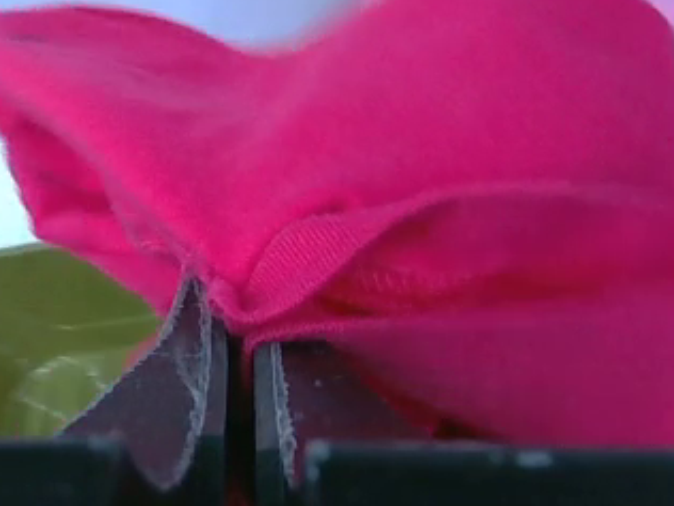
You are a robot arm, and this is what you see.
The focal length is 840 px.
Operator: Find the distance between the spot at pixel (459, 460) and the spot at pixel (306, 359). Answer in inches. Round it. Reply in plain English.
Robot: As the crow flies, the spot at pixel (459, 460) to the spot at pixel (306, 359) is 3 inches.
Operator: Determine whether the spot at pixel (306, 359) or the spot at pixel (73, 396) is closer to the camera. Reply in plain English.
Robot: Comparing how far the spot at pixel (306, 359) and the spot at pixel (73, 396) are from the camera, the nearer is the spot at pixel (306, 359).
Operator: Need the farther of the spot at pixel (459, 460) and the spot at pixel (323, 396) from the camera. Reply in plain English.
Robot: Comparing the spot at pixel (459, 460) with the spot at pixel (323, 396), the object at greater depth is the spot at pixel (323, 396).
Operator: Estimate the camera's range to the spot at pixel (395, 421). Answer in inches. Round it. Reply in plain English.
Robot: The camera sees the spot at pixel (395, 421) at a depth of 3 inches.
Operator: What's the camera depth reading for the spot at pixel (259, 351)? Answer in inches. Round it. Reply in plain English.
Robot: Seen from the camera, the spot at pixel (259, 351) lies at a depth of 4 inches.
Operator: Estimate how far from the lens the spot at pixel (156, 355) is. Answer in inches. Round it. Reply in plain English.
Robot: From the viewpoint of this photo, the spot at pixel (156, 355) is 4 inches away.
